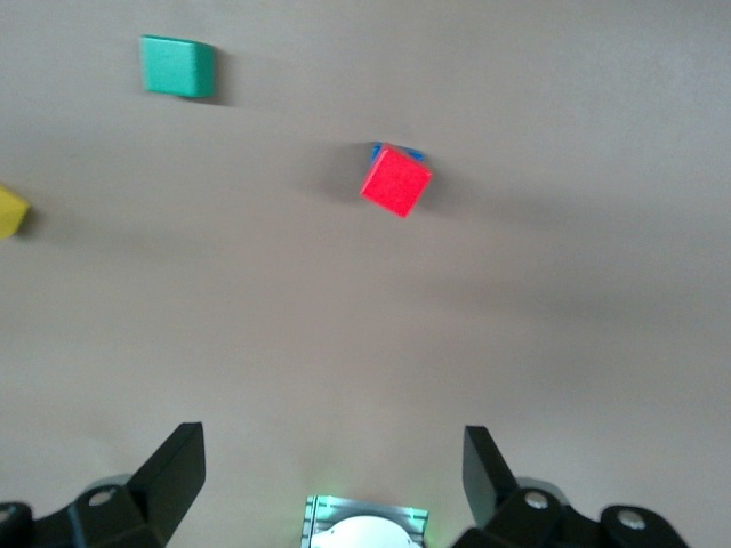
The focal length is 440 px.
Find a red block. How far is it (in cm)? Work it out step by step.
Position in the image: (396, 179)
Opposite edges: (370, 166), (419, 195)
Span in the image = √((419 − 370)² + (195 − 166)²) = 57 px
Real span ≈ 5.4 cm
Distance = focal length × real span ÷ span in the image = 440 × 5.4 ÷ 57 = 41.7 cm
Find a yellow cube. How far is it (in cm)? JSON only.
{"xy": [14, 208], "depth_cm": 50.4}
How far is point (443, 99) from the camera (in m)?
0.467
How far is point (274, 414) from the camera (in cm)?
63.9
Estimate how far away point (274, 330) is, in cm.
58.3
